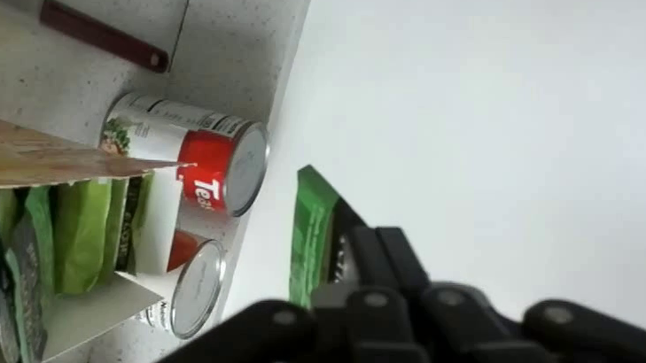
Camera-to-spot at pixel [359, 111] range (centimeters)?

53.8

how far is it the dark-red-handled utensil @ [100, 33] to the spot at pixel [359, 175]
(in centimeters)

23.0

How far is the dark-red-handled utensil @ [100, 33] from me, looking through this camera (centimeters)?

44.0

